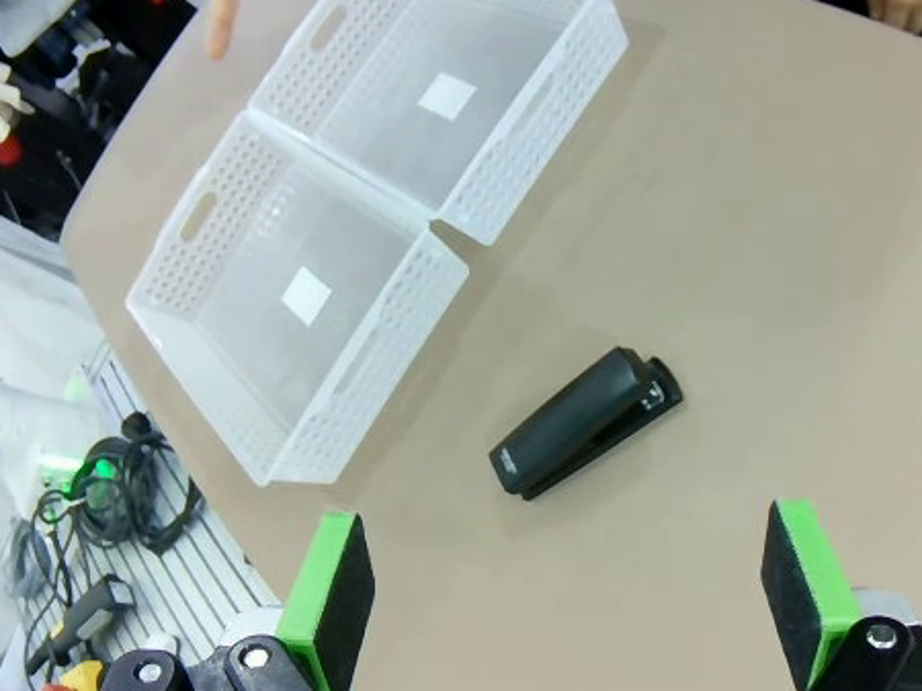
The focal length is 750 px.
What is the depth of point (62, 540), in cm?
88.0
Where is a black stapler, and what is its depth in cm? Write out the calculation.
Position in the image: (621, 392)
Edges: (498, 475), (663, 364)
Apparent size = √((663 − 498)² + (475 − 364)²) = 199 px
Actual size ≈ 11.9 cm
Distance from the camera = focal length × actual size ÷ apparent size = 750 × 11.9 ÷ 199 = 44.8 cm
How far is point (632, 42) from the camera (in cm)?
55.1
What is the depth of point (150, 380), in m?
0.683
